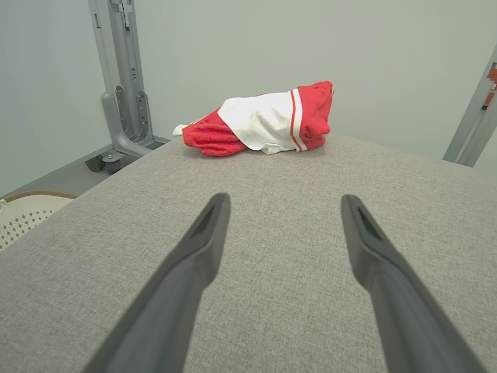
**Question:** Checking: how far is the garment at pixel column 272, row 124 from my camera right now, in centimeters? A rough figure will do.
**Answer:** 37 cm

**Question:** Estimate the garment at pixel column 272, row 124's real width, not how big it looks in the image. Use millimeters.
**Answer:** 78 mm

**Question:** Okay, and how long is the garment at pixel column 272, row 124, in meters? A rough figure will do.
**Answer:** 0.21 m

